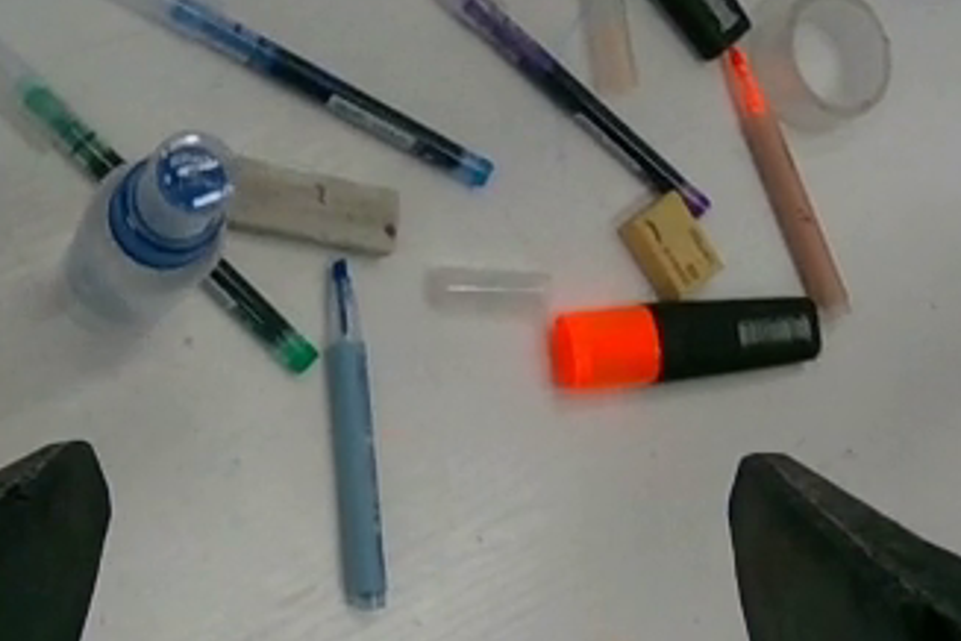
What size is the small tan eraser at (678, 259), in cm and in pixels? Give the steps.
Real size ≈ 3.3 cm
Opposite edges: (646, 211), (698, 289)
Size in the image = sqrt((698 - 646)^2 + (289 - 211)^2) = 94 px
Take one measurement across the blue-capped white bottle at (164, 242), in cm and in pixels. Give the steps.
Real size ≈ 2.9 cm
Opposite edges: (103, 181), (201, 279)
Size in the image = sqrt((201 - 103)^2 + (279 - 181)^2) = 139 px
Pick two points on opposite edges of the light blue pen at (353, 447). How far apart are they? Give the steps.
Real size ≈ 10.4 cm
Opposite edges: (337, 263), (367, 606)
Size in the image = sqrt((367 - 337)^2 + (606 - 263)^2) = 344 px
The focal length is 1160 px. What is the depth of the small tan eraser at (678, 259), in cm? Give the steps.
Depth = focal length * real size / size in the image = 1160 * 3.3 / 94 = 40.7 cm
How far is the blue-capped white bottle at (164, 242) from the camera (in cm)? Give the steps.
Depth = focal length * real size / size in the image = 1160 * 2.9 / 139 = 24.2 cm
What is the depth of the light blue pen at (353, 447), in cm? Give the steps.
Depth = focal length * real size / size in the image = 1160 * 10.4 / 344 = 35.1 cm
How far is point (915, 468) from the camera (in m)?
0.441
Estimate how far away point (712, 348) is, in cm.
39.3
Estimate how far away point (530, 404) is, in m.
0.381
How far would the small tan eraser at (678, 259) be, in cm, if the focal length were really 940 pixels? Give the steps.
Depth = focal length * real size / size in the image = 940 * 3.3 / 94 = 33.0 cm
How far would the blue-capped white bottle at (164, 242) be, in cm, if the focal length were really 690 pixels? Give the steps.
Depth = focal length * real size / size in the image = 690 * 2.9 / 139 = 14.4 cm
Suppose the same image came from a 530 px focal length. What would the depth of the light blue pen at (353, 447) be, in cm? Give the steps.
Depth = focal length * real size / size in the image = 530 * 10.4 / 344 = 16.0 cm
